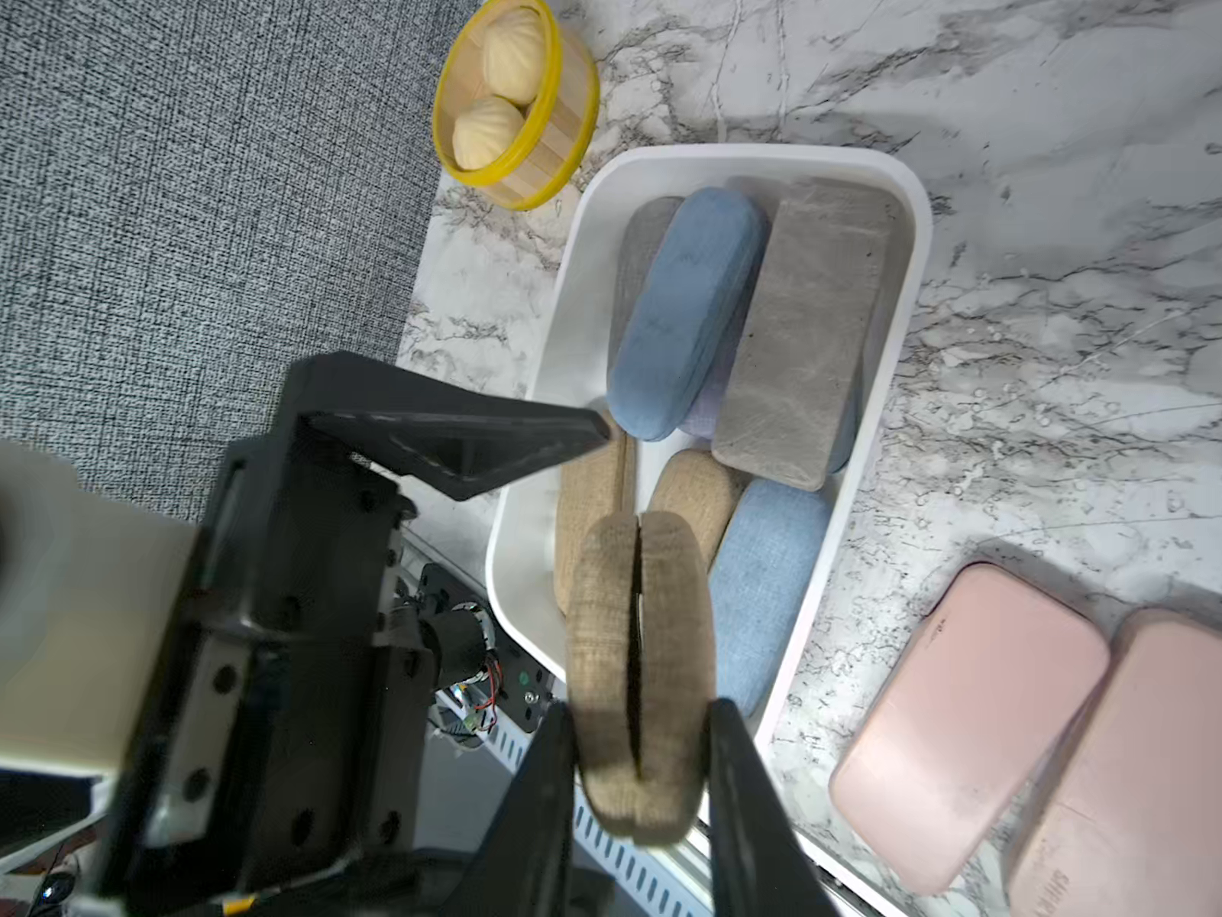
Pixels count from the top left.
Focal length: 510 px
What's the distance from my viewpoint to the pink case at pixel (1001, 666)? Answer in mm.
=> 268 mm
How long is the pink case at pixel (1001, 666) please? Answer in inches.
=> 6.3 in
